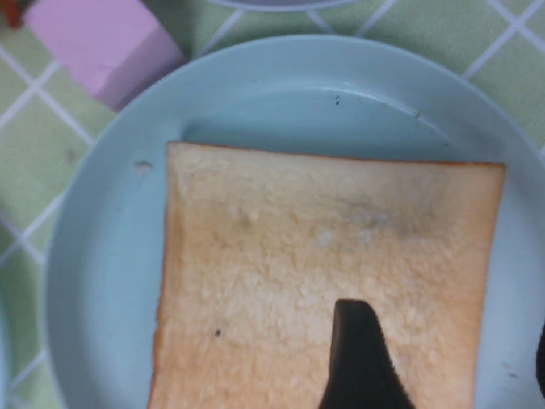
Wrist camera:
Query: How far away does the surface at (105,62) sit from the point where this was shot?
A: 7.6 in
B: 4.0 in
Result: A
Query: Depth of the surface at (292,205) minus depth of the surface at (386,387)?
A: 2.7 in
B: 4.6 in
Result: B
Query: please estimate depth for the surface at (25,226)
A: 17.2 in
B: 9.0 in
Result: B
Query: depth from camera for the surface at (431,55)
A: 38.8 in
B: 8.6 in
C: 4.0 in
D: 18.3 in
Result: B
Query: distance from camera to the surface at (280,86)?
A: 8.3 in
B: 3.8 in
Result: A
Query: The surface at (149,288): more than 20 in from the lens or not?
A: No
B: Yes
Result: A
